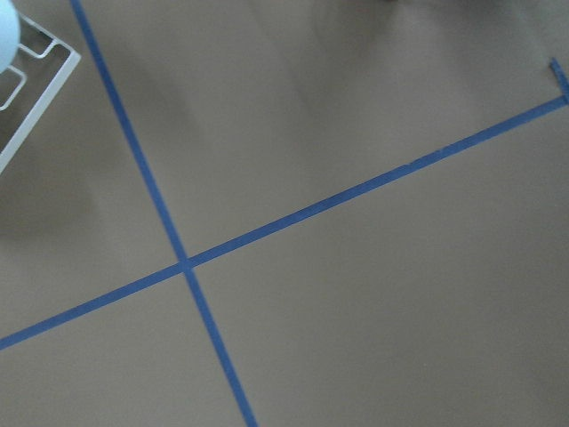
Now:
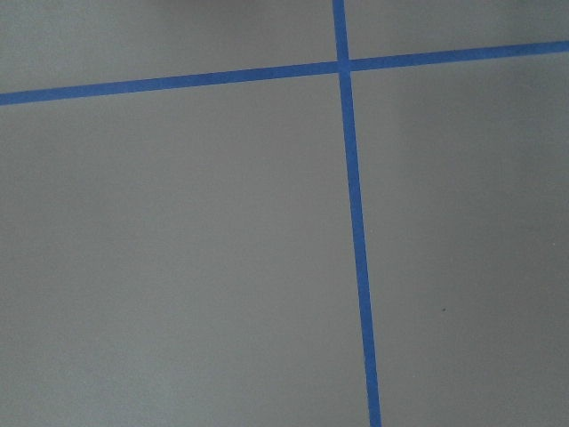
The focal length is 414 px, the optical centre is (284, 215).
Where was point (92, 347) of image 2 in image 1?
out of view
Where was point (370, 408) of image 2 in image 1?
out of view
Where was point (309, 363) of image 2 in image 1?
out of view
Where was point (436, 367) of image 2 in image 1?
out of view
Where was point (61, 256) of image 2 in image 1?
out of view
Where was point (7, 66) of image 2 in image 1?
out of view
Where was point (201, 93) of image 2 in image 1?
[23, 347]
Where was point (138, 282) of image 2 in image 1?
out of view
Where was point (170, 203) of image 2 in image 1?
out of view
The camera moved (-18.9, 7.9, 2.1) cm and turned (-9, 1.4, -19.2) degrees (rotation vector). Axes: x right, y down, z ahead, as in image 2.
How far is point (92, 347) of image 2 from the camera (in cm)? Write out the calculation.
Match in image 1: out of view, so can't triangulate
Estimated depth: about 35.8 cm
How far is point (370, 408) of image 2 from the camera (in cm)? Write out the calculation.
Match in image 1: out of view, so can't triangulate
Estimated depth: about 35.9 cm
